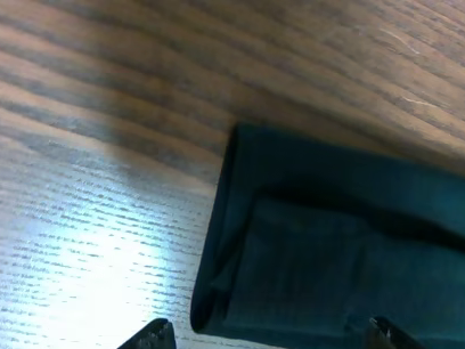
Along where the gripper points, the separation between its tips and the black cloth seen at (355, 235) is 80 millimeters.
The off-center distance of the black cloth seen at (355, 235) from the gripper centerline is 40 millimeters right.
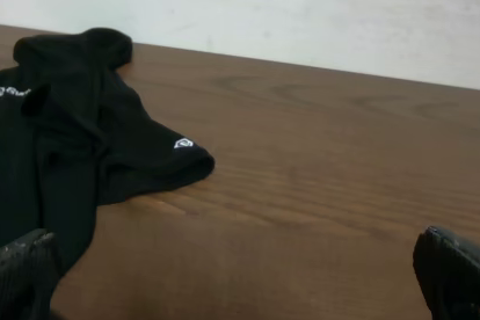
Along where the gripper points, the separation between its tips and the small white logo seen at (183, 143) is 248 millimeters.
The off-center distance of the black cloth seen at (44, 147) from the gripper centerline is 168 millimeters left.
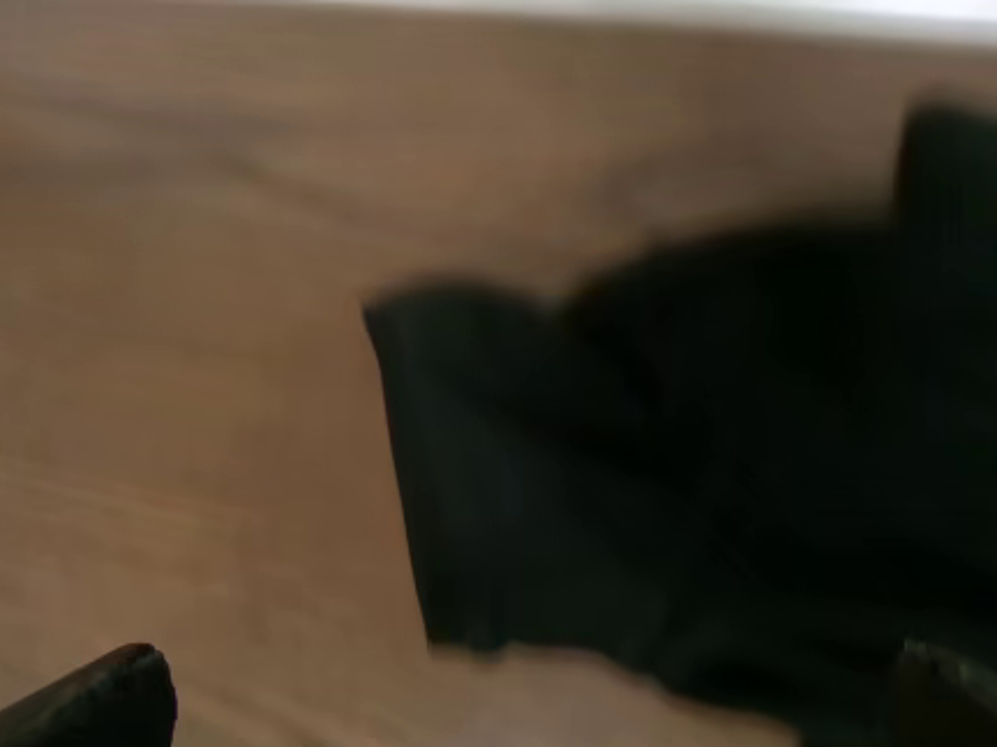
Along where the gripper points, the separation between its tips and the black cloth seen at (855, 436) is 180 millimeters.
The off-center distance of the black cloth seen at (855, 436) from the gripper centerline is 123 millimeters right.
